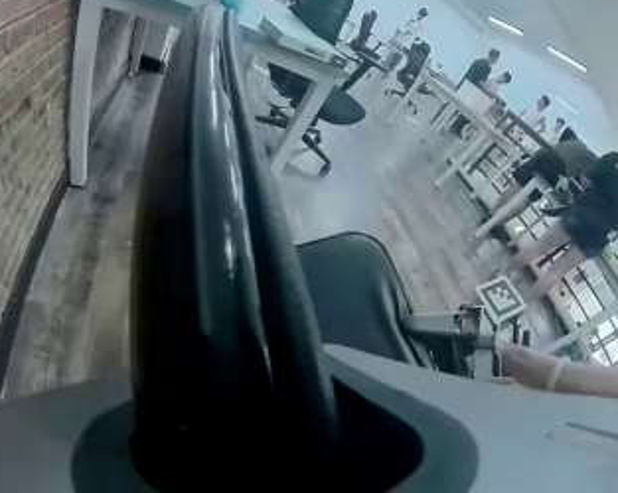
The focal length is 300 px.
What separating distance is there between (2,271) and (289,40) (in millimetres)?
908

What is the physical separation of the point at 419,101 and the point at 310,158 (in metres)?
3.606

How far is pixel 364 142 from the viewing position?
2593mm

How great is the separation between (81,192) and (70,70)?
46.9cm

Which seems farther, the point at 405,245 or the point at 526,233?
the point at 526,233

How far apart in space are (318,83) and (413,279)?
4.016 ft

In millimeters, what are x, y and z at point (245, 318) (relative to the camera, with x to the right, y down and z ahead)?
(-14, 17, 69)

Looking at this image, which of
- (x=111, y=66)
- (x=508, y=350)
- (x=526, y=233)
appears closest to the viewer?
(x=508, y=350)

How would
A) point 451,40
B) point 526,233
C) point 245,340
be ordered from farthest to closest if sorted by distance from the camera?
point 451,40 → point 526,233 → point 245,340

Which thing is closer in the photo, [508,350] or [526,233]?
[508,350]

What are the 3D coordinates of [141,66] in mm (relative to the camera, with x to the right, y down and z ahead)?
(-1103, -1192, 1552)

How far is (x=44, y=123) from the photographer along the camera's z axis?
1.792ft

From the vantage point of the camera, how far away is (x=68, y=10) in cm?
43.7

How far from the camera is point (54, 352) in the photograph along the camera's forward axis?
2.008ft

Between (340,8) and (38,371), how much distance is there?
2120 mm

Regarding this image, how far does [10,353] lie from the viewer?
535 mm

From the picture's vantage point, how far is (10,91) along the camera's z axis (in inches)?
13.50

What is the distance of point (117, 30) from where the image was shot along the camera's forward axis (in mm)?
947

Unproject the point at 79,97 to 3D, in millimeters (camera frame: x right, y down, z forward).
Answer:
(-672, -428, 651)

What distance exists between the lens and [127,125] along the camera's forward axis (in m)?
1.222

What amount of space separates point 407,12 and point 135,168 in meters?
5.211

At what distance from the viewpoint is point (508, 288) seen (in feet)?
1.432

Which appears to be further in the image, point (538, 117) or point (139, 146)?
point (538, 117)
